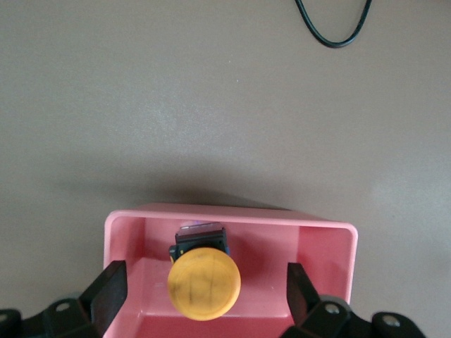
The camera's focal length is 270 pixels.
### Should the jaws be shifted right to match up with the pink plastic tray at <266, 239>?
Yes.

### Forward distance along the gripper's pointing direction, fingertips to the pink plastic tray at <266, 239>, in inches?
2.4 in.

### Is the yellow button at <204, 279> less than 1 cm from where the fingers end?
No.

